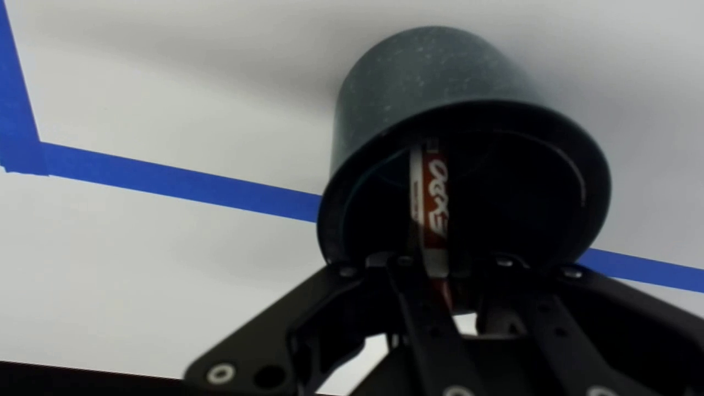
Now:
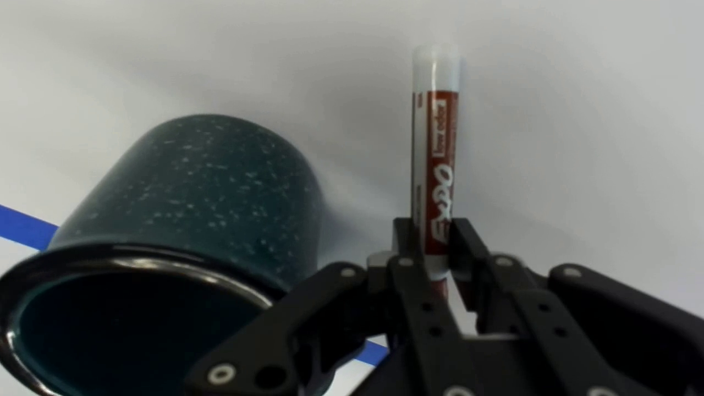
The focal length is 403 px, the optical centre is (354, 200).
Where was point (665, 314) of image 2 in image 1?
on the gripper
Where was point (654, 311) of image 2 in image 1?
on the gripper
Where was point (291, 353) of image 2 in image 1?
on the gripper
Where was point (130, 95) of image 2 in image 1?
[327, 40]
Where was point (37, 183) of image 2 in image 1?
[259, 149]
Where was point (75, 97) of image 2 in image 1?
[283, 57]
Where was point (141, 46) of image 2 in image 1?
out of view
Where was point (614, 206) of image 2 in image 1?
out of view
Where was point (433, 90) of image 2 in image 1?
out of view
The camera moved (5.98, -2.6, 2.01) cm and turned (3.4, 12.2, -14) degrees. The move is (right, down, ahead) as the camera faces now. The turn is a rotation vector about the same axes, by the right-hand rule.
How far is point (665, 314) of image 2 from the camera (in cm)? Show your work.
Same point in image 1: it moves with the camera, so can't triangulate
Depth by eye ≈ 10.1 cm
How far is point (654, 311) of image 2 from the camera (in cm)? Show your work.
Same point in image 1: it moves with the camera, so can't triangulate
Depth by eye ≈ 10.1 cm
